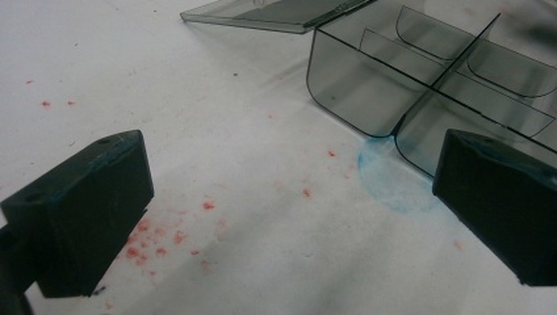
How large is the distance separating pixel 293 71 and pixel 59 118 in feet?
0.460

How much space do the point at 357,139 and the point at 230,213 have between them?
0.083m

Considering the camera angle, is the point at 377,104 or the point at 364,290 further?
the point at 377,104

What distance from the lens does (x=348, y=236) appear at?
0.125m

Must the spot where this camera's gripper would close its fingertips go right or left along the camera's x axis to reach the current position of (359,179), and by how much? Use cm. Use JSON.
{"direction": "right", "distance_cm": 3.6}

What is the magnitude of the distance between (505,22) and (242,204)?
0.328m

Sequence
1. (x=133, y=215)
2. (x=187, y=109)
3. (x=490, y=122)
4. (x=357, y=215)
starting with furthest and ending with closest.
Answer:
1. (x=187, y=109)
2. (x=357, y=215)
3. (x=490, y=122)
4. (x=133, y=215)

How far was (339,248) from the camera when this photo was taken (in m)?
0.121

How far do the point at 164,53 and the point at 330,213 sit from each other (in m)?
0.155

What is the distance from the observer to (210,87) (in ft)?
0.584

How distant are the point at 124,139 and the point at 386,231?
0.365 ft

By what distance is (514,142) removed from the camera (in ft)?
0.317

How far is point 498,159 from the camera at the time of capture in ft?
0.215

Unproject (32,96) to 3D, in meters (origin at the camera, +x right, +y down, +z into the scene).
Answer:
(-0.137, -0.034, 0.158)

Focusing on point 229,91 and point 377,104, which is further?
point 229,91

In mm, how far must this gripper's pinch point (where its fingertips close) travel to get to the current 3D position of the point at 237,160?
46

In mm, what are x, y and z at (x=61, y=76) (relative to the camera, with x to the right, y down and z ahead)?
(-131, -49, 170)

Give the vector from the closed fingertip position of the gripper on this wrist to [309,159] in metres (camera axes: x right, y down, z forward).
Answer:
(0.011, 0.006, 0.042)

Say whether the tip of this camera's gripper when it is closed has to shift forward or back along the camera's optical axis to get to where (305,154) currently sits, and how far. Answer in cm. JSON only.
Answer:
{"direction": "forward", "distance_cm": 4.4}

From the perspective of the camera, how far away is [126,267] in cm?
10.8

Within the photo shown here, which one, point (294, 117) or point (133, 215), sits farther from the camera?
point (294, 117)

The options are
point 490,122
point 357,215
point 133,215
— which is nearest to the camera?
point 133,215

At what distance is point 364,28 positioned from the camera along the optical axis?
0.188 m

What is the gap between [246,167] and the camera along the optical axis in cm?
14.3

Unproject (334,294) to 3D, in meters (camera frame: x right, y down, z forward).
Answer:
(0.022, 0.053, 0.110)

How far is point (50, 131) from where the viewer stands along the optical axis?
144mm

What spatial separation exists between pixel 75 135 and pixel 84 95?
3.2 cm
